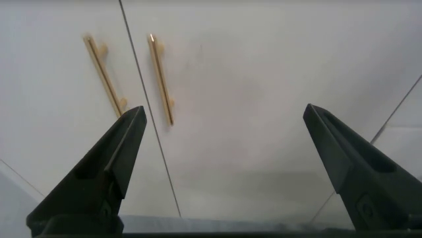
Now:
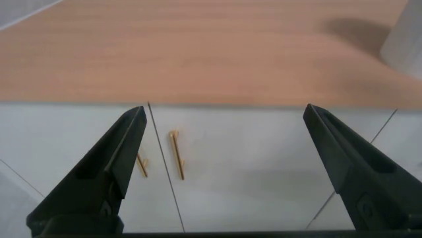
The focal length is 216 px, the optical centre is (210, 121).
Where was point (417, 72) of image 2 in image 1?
out of view
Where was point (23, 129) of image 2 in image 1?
out of view
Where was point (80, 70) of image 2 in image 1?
out of view
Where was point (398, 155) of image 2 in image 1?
out of view
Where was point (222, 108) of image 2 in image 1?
out of view
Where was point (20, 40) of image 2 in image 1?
out of view
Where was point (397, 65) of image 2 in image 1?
out of view
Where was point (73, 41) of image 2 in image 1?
out of view
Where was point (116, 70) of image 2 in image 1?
out of view
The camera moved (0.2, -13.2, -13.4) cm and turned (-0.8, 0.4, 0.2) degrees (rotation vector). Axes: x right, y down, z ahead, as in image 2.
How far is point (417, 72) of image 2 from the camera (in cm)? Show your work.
Match in image 1: out of view, so can't triangulate
Depth ≈ 34.9 cm
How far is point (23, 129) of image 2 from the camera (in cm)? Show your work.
Match in image 1: out of view, so can't triangulate
Depth ≈ 42.5 cm
